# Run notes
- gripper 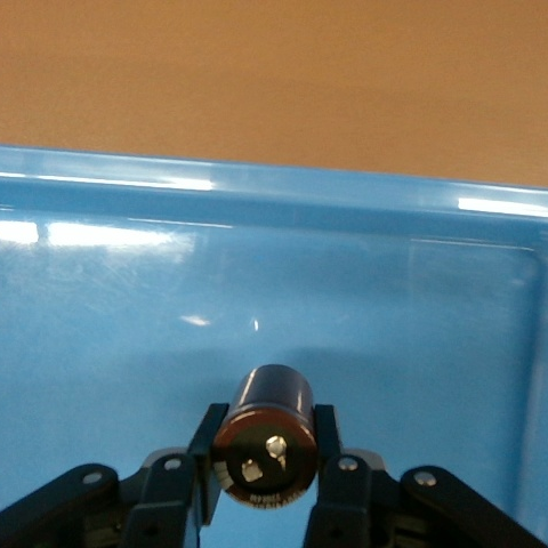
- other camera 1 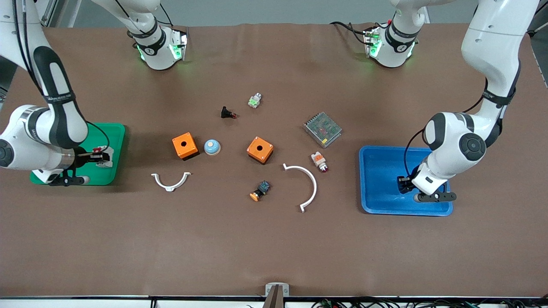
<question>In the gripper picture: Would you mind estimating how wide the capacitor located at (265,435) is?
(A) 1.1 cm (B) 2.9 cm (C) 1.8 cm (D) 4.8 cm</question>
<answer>B</answer>
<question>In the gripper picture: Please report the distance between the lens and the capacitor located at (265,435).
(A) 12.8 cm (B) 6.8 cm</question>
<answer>A</answer>
